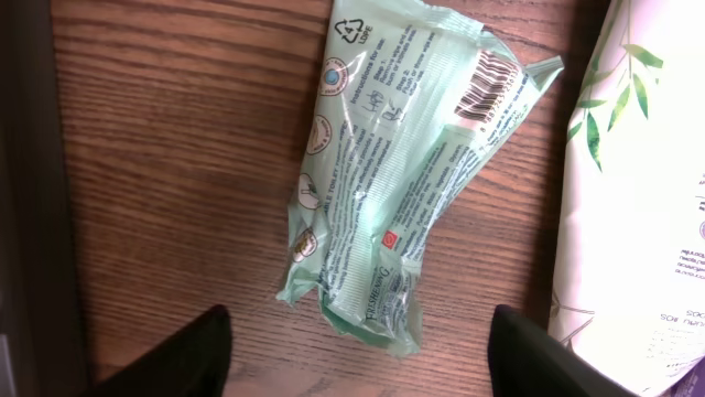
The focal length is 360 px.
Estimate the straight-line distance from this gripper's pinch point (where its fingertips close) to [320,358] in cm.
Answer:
8.7

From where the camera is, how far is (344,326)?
12.5 centimetres

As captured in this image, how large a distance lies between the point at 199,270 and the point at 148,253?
0.025 meters

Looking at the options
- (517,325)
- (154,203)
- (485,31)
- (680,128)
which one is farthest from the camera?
(154,203)

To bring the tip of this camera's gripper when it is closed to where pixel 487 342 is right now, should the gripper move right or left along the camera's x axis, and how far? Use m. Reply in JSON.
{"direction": "right", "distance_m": 0.032}

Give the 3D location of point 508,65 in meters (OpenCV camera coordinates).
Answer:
(0.050, -0.043, 0.114)

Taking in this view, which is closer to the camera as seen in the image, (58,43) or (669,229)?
(669,229)

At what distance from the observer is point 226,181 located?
0.152 meters

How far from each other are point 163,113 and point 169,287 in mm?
79

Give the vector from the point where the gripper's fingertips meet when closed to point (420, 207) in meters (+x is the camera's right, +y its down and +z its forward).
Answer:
(0.023, -0.031, 0.021)

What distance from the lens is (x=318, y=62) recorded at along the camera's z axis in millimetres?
139

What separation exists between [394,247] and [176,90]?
107 mm

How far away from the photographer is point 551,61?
13.3cm

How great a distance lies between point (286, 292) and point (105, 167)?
0.100m

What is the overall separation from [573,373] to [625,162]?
0.088 metres

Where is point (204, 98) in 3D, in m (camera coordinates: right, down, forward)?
(-0.060, -0.041, 0.144)

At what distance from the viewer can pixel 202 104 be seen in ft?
0.476

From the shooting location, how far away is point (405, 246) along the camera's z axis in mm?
119

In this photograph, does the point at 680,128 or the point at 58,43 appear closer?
the point at 680,128

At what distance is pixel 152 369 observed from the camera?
6.3 centimetres

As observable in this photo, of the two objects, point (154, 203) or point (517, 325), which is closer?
point (517, 325)

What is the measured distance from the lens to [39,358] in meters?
0.132

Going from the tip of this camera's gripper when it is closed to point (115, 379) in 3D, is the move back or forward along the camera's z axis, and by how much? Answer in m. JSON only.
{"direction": "back", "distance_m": 0.036}

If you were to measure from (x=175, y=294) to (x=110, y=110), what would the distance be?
8.5 cm

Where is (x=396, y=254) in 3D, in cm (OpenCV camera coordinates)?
(1.4, 1.8, 12.0)

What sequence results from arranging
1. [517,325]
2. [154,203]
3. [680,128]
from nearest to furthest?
[517,325], [680,128], [154,203]

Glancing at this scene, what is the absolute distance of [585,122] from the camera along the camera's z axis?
0.121m
